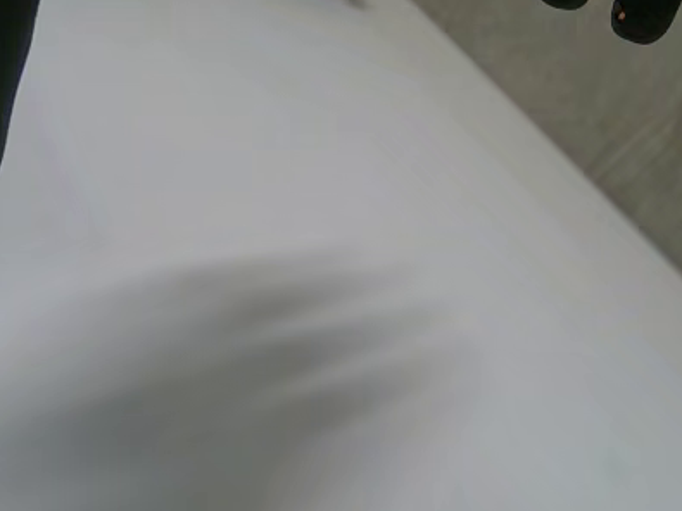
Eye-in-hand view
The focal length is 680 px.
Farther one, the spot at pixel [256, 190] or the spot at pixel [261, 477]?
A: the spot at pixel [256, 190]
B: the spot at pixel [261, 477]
A
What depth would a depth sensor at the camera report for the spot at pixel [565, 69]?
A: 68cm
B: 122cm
A
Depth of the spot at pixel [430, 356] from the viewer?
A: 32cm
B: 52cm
A
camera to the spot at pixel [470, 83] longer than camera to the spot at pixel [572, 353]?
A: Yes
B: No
A
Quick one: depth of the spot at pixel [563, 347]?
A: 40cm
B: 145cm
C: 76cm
A
